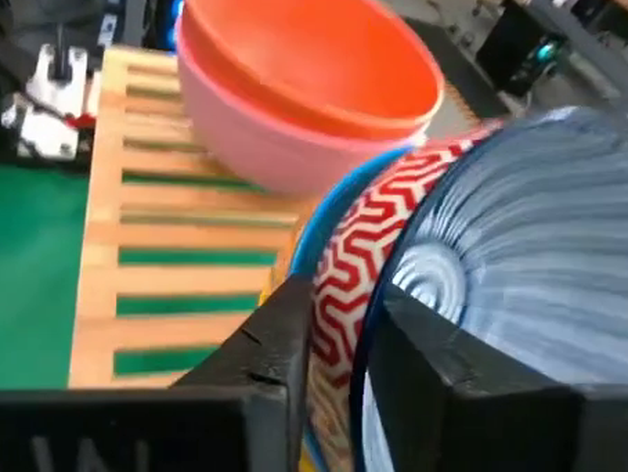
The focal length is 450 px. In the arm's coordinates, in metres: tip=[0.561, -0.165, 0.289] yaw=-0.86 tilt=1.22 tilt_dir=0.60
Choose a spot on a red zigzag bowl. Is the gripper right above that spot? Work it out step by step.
Red zigzag bowl: pixel (381, 237)
Going straight down, the gripper lands at: (344, 299)
Error right in the picture ≈ -0.001 m
Error up in the picture ≈ -0.002 m
Picture right, in the arm's axes = (cos(yaw), sin(yaw)) = (cos(-0.86), sin(-0.86)) = (0.652, -0.758)
Picture up, in the arm's axes = (-sin(yaw), cos(yaw)) = (0.758, 0.652)
Move = error right · picture right + error up · picture up = -0.001 · (0.652, -0.758) + (-0.002) · (0.758, 0.652) = (-0.002, -0.001) m
New position = tip + move = (0.561, -0.165) + (-0.002, -0.001) = (0.559, -0.166) m
Length of the move = √((-0.002)² + (-0.001)²) = 0.002 m
Lined up (within 0.02 m)? 0.002 < 0.02, so yes
